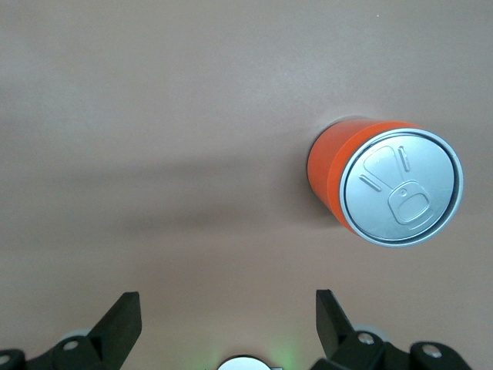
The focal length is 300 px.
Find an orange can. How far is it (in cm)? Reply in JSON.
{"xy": [387, 177], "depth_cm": 39.5}
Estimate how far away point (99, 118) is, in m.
0.585
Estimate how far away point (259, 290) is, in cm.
66.2
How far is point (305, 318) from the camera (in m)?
0.676
